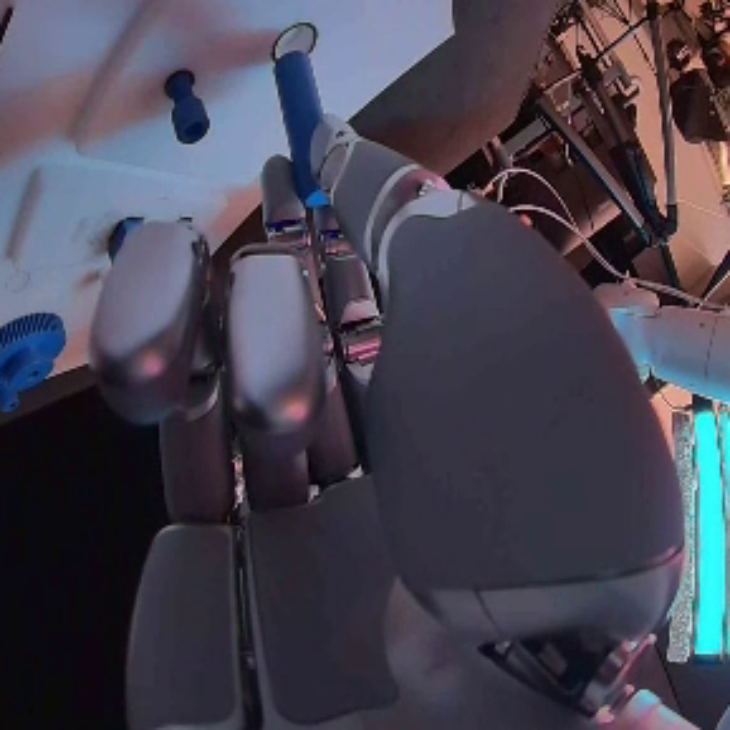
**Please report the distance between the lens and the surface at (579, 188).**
Somewhere near 114.6 centimeters.

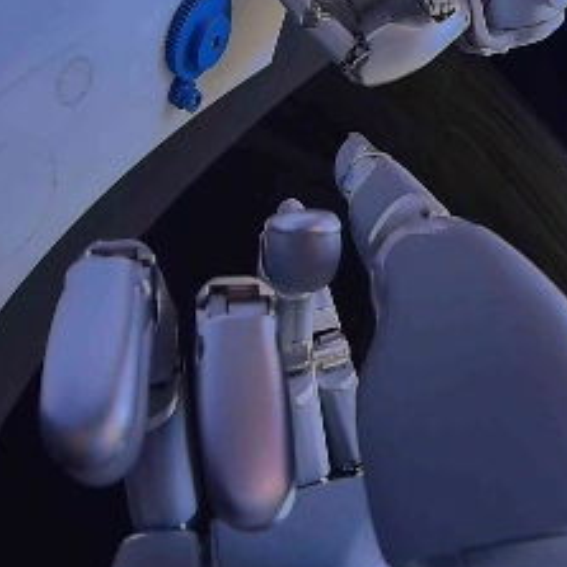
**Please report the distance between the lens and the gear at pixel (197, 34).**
Somewhere near 21.7 centimeters.

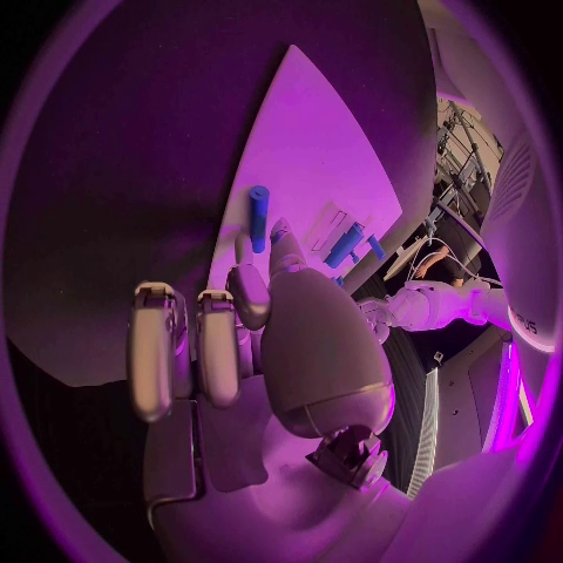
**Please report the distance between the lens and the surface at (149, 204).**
Somewhere near 8.1 centimeters.

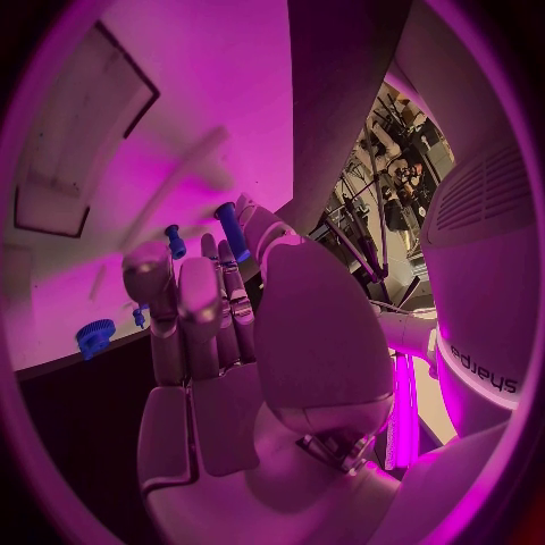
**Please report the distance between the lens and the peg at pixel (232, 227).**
Somewhere near 12.4 centimeters.

